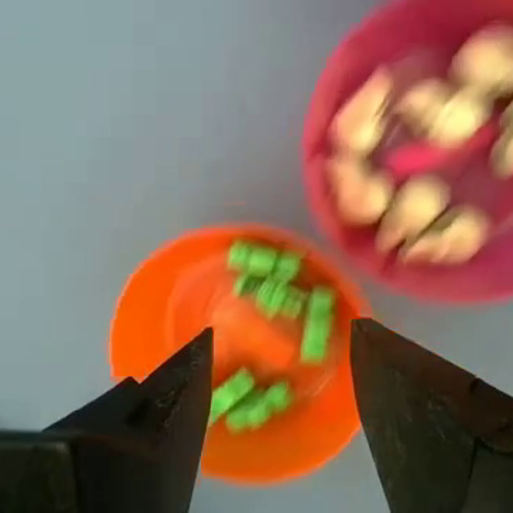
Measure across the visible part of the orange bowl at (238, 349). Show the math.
Actual size: about 12.1 cm
Opposite edges: (233, 480), (236, 225)
Size in the image = sqrt((236 - 233)^2 + (480 - 225)^2) = 255 px
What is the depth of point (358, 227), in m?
0.211
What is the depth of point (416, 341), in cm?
23.5
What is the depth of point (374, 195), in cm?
20.5
